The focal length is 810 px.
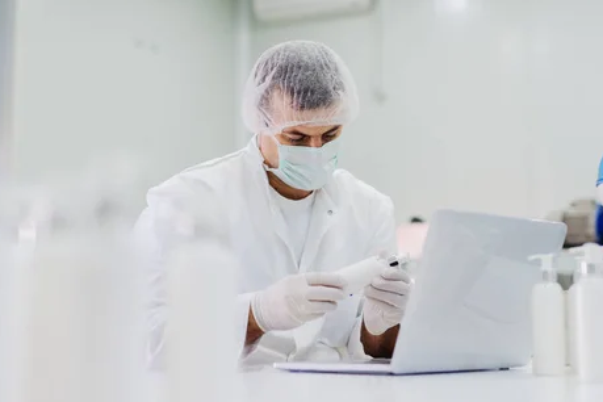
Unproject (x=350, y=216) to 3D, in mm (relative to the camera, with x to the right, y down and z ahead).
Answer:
(117, 36, 1957)

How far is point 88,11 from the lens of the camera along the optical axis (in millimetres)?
3454

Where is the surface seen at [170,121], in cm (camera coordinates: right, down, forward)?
(-62, -37, 387)

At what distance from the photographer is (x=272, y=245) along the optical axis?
1824mm

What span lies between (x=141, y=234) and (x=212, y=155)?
358cm

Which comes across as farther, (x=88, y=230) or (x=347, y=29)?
(x=347, y=29)

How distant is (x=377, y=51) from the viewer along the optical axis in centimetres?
401

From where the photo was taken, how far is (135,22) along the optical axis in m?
3.69

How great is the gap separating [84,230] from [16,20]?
2.88m

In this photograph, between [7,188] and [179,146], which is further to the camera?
[179,146]

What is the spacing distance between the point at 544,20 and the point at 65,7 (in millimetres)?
2060

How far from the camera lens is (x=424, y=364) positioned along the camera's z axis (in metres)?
1.15

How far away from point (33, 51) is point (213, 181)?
1690 millimetres

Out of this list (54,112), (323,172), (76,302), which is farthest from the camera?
(54,112)

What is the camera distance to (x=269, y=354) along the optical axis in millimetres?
1724

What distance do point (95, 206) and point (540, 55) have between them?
335 cm

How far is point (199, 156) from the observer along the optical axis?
13.2 feet

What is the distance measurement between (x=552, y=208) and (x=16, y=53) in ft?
7.49

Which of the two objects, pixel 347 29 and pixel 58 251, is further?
pixel 347 29

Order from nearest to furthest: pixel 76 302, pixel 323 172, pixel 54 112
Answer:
1. pixel 76 302
2. pixel 323 172
3. pixel 54 112

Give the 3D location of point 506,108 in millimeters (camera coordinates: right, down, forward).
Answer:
(928, -420, 3653)

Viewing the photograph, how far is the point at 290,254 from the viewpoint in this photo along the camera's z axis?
1837 mm

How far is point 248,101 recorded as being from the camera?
1968 millimetres
